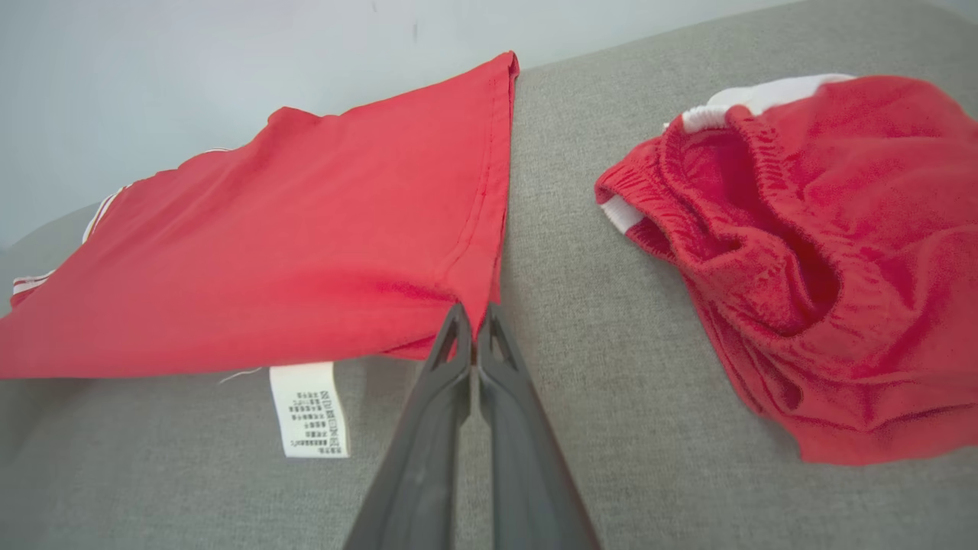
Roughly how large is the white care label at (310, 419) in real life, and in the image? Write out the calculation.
Real size ~ 3.0 cm
Endpoints: (299, 365), (319, 458)
Size in the image = sqrt((319 - 299)**2 + (458 - 365)**2) = 95 px
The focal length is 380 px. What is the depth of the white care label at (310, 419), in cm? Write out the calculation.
Distance from the camera = focal length * real size / size in the image = 380 * 3.0 / 95 = 12.0 cm
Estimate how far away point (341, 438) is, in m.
0.115
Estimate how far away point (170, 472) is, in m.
0.178
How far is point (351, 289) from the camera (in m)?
0.175
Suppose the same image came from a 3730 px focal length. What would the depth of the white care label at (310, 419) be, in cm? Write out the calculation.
Distance from the camera = focal length * real size / size in the image = 3730 * 3.0 / 95 = 117.8 cm
